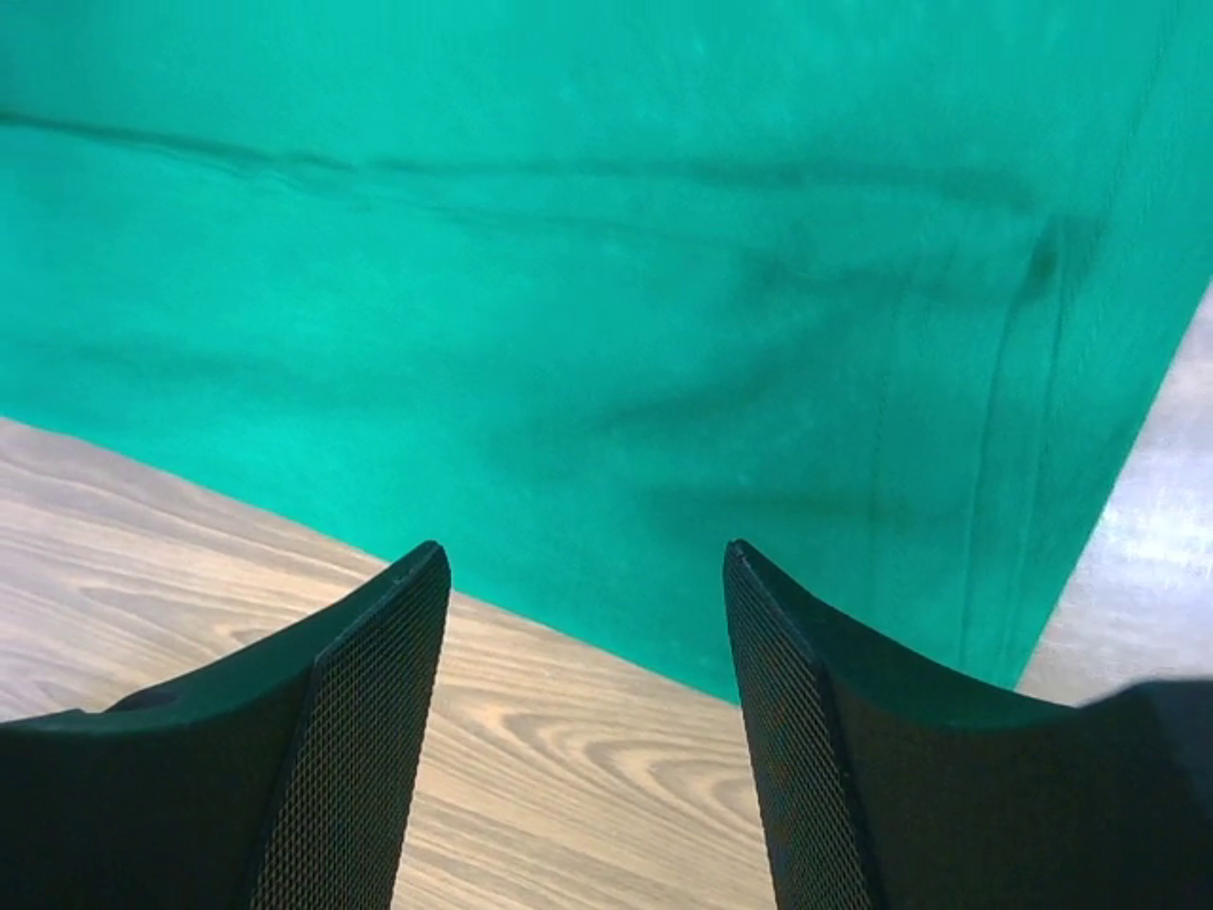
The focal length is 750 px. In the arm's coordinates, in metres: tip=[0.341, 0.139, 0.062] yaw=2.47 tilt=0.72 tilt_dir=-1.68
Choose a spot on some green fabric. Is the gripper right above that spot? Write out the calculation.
Green fabric: pixel (582, 294)
Where the gripper would land: (668, 487)
Error right in the picture ≈ -0.023 m
Error up in the picture ≈ 0.048 m
Picture right, in the arm's axes = (cos(yaw), sin(yaw)) = (cos(2.47), sin(2.47)) = (-0.783, 0.622)
Picture up, in the arm's axes = (-sin(yaw), cos(yaw)) = (-0.622, -0.783)
Move = error right × picture right + error up × picture up = -0.023 × (-0.783, 0.622) + 0.048 × (-0.622, -0.783) = (-0.012, -0.052) m
Target = tip + move = (0.341, 0.139) + (-0.012, -0.052) = (0.329, 0.087) m
Length of the move = √((-0.012)² + (-0.052)²) = 0.053 m
Lined up (within 0.02 m)? 0.053 ≥ 0.02, so no
